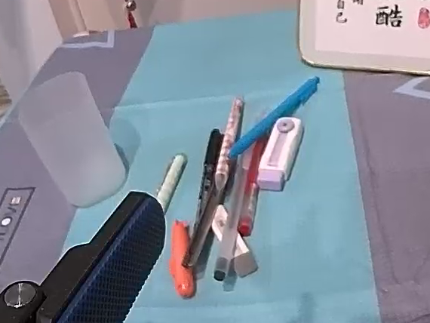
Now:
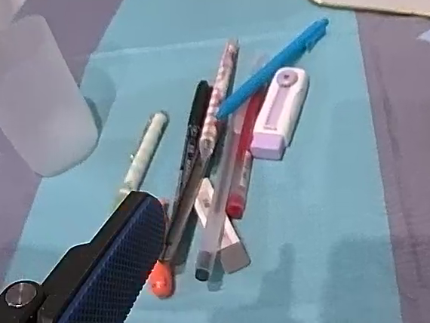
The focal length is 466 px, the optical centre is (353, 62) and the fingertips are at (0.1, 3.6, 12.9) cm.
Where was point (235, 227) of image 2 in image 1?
[245, 241]
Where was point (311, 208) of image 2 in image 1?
[307, 226]
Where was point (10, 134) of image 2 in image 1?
[53, 169]
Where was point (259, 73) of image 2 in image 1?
[262, 122]
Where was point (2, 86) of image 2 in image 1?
[43, 129]
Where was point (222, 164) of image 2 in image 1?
[233, 194]
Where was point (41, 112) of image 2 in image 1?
[76, 153]
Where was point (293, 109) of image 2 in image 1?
[291, 150]
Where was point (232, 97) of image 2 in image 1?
[240, 141]
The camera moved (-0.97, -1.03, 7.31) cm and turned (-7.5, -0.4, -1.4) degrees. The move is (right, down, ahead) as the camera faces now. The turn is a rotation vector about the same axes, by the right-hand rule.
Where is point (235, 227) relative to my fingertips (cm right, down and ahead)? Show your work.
Same point in image 1: (245, 241)
Lens distortion: too large to triangulate
Estimated depth ≈ 25.7 cm
Right of the camera ≈ -7.0 cm
Down from the camera ≈ 9.7 cm
Offset = (right, down, depth) - fingertips = (-7.0, 9.7, 25.7) - (0.1, 3.6, 12.9) = (-7.1, 6.1, 12.8) cm
If I closed now, would that point be between the fingertips? no
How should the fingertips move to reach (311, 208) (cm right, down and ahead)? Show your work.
Same point in image 1: (307, 226)
Lens distortion: too large to triangulate
Estimated depth ≈ 26.6 cm
Right of the camera ≈ -2.5 cm
Down from the camera ≈ 8.7 cm
Offset = (right, down, depth) - fingertips = (-2.5, 8.7, 26.6) - (0.1, 3.6, 12.9) = (-2.6, 5.1, 13.7) cm
If I closed now, would that point be between the fingertips? no
